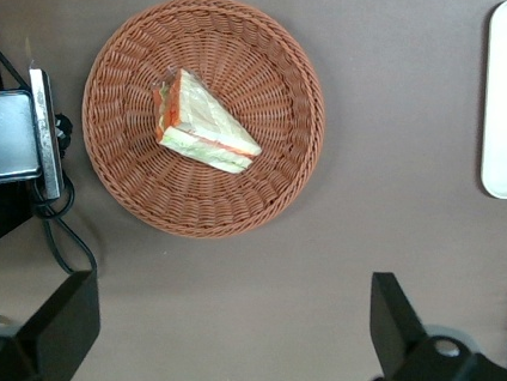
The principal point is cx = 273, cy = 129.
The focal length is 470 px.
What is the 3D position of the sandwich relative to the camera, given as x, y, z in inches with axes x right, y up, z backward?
(-3.0, 0.2, -19.9)
